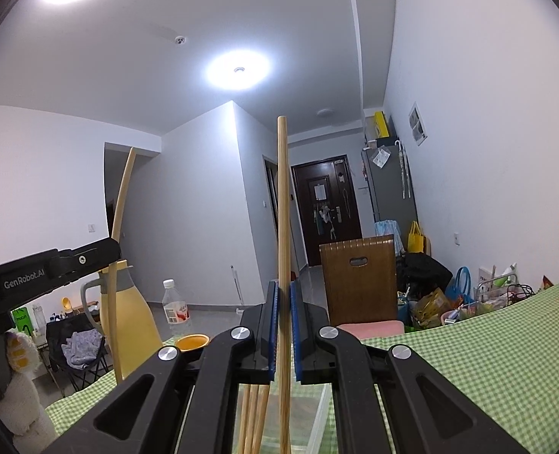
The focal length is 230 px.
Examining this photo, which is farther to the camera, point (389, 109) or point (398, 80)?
point (389, 109)

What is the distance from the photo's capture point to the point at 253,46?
5.727ft

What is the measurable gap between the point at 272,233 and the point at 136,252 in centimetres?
238.3

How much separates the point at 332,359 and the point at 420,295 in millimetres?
1729

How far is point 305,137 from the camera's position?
4374 millimetres

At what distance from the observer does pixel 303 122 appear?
388.2cm

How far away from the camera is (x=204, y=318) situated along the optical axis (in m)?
2.794

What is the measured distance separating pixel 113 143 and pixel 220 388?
3.375 meters

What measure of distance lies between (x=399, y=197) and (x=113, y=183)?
4.800 m

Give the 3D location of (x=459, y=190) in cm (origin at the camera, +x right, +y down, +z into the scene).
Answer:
(121.8, -25.1, 123.1)

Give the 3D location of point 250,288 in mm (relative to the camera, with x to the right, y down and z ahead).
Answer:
(-364, 753, 2808)

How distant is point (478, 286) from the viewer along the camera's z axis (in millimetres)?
703

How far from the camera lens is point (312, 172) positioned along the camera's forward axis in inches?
184.41

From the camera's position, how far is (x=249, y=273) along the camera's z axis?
2794mm

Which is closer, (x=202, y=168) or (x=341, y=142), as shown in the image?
(x=202, y=168)

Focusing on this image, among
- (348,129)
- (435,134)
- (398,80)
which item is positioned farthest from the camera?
(348,129)

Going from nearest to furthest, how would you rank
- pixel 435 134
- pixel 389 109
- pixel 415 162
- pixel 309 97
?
pixel 435 134 < pixel 415 162 < pixel 389 109 < pixel 309 97

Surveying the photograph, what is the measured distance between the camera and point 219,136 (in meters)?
2.804

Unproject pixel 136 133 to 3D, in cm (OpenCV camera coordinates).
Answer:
(-207.5, -134.5, 274.1)

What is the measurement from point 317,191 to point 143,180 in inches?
129.32

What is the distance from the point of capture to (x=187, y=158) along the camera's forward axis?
2.988 meters

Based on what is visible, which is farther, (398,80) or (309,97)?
(309,97)

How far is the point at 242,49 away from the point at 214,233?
2.170 metres
